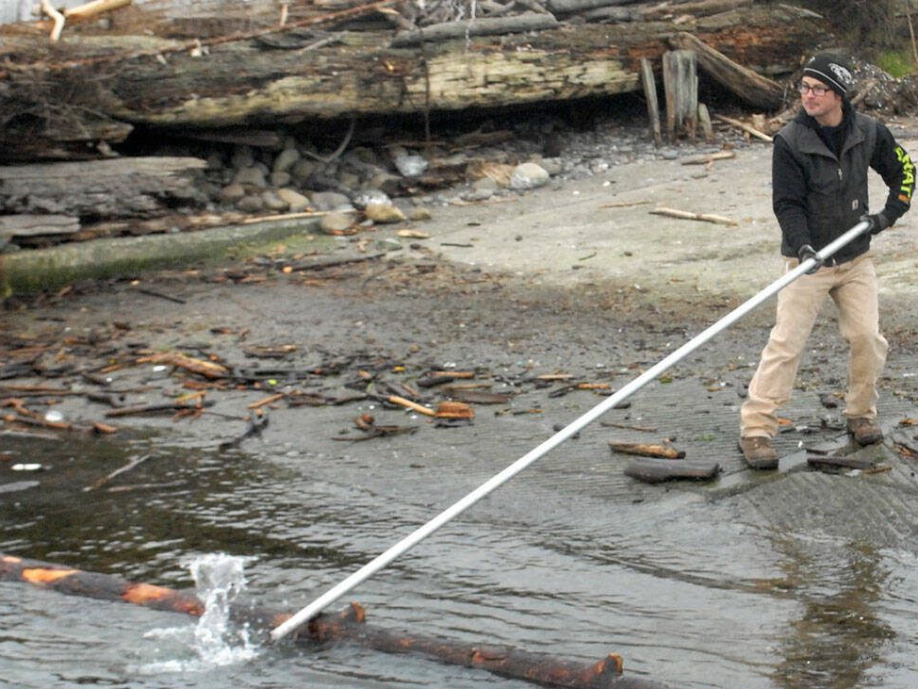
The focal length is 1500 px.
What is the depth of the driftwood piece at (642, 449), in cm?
750.0
